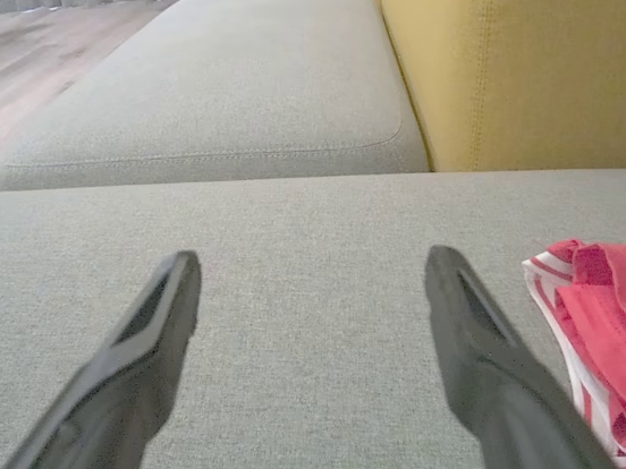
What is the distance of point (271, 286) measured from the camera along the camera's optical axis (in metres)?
0.35

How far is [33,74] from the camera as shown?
230.6 cm

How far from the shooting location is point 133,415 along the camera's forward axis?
76 millimetres

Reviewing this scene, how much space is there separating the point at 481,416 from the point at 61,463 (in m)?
0.06

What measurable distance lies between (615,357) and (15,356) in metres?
0.31

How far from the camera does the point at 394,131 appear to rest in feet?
2.25

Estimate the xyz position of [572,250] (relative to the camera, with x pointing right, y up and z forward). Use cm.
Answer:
(14.2, -0.9, 30.8)

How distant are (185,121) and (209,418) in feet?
1.63

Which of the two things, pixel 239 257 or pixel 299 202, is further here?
pixel 299 202

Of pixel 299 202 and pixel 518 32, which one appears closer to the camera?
pixel 299 202

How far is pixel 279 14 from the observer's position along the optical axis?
1.10 metres

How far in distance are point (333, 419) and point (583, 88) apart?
442 millimetres

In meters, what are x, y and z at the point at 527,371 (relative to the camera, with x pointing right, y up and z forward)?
(0.030, -0.019, 0.079)

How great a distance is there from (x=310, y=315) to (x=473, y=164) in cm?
36.8

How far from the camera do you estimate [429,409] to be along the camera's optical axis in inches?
10.63

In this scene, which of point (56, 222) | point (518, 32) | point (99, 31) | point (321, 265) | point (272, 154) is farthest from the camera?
point (99, 31)

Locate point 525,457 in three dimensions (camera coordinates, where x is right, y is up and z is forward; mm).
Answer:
(26, -28, 70)

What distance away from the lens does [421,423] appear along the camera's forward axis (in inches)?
10.40

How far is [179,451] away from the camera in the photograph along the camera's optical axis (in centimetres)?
26.0

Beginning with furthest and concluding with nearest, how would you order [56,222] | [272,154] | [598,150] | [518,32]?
1. [272,154]
2. [598,150]
3. [518,32]
4. [56,222]

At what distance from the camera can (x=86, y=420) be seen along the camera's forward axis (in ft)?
0.23

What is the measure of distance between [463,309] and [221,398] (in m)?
0.22

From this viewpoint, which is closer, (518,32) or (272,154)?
(518,32)
